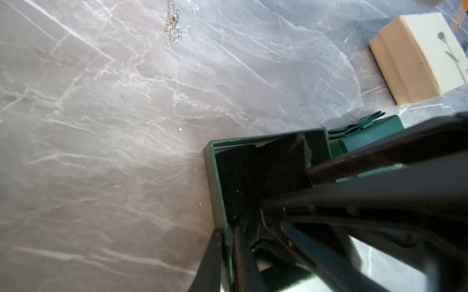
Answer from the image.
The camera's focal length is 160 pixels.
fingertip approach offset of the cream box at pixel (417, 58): 5 inches
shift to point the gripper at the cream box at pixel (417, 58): Right by 8 inches / up by 3 inches
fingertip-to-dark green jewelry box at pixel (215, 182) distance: 1 inch
